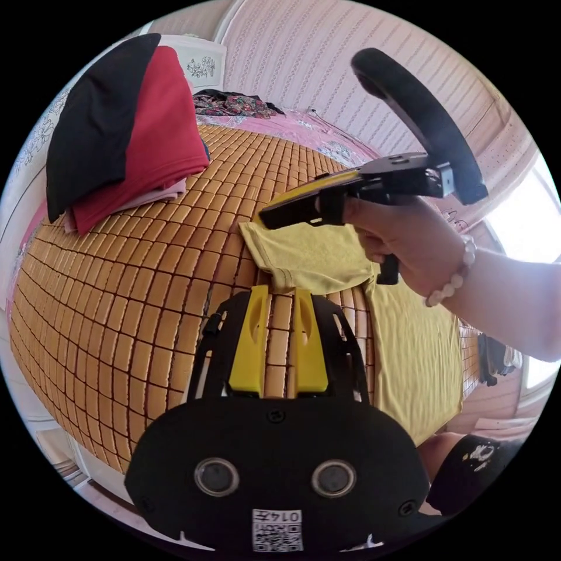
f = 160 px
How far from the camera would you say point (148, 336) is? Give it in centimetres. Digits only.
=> 19.1
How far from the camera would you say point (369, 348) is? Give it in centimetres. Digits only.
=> 29.8
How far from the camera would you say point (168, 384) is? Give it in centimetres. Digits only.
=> 17.2
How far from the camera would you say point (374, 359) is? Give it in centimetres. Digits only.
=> 28.9
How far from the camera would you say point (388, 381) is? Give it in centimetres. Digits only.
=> 26.4
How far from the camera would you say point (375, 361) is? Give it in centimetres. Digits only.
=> 28.5
